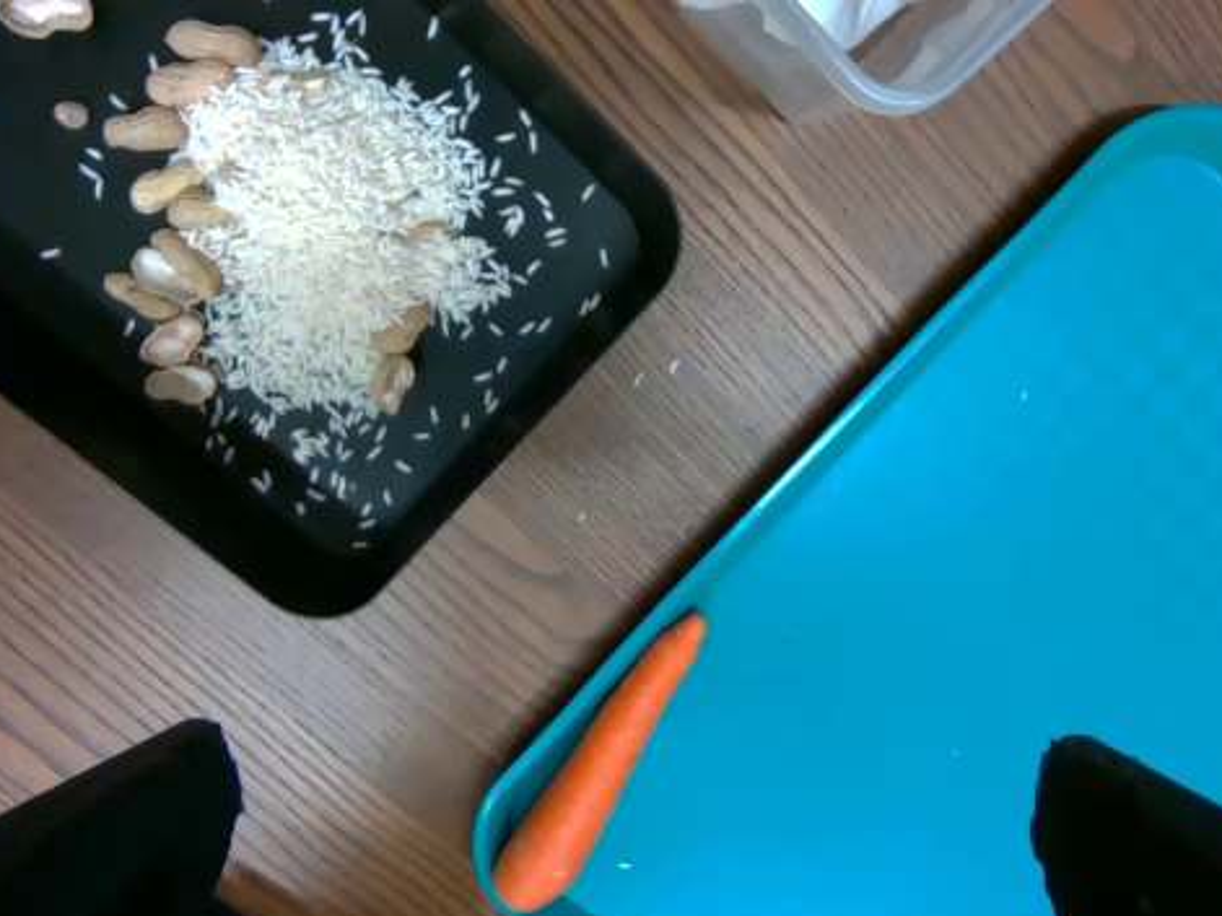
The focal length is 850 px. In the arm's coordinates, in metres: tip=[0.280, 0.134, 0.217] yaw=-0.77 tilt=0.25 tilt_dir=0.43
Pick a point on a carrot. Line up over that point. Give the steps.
Carrot: at (551, 844)
Where the gripper would land: (579, 427)
Gap right in the image ≈ -0.012 m
Gap up in the image ≈ -0.157 m
Image right, in the arm's axes = (cos(yaw), sin(yaw)) = (cos(-0.77), sin(-0.77)) = (0.718, -0.696)
Image up, in the arm's axes = (-sin(yaw), cos(yaw)) = (0.696, 0.718)
Move = gap right × image right + gap up × image up = -0.012 × (0.718, -0.696) + (-0.157) × (0.696, 0.718) = (-0.118, -0.104) m
Target = tip + move = (0.280, 0.134) + (-0.118, -0.104) = (0.162, 0.030) m
Distance to move = √((-0.118)² + (-0.104)²) = 0.157 m
Lined up already (within 0.02 m)? 0.157 ≥ 0.02, so no
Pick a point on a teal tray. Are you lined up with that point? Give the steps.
Teal tray: at (1111, 533)
Where the gripper would land: (579, 427)
Gap right in the image ≈ 0.216 m
Gap up in the image ≈ -0.043 m
Image right, in the arm's axes = (cos(yaw), sin(yaw)) = (cos(-0.77), sin(-0.77)) = (0.718, -0.696)
Image up, in the arm's axes = (-sin(yaw), cos(yaw)) = (0.696, 0.718)
Move = gap right × image right + gap up × image up = 0.216 × (0.718, -0.696) + (-0.043) × (0.696, 0.718) = (0.125, -0.181) m
Target = tip + move = (0.280, 0.134) + (0.125, -0.181) = (0.405, -0.047) m
Distance to move = √(0.125² + (-0.181)²) = 0.220 m
Lined up (within 0.02 m)? 0.220 ≥ 0.02, so no
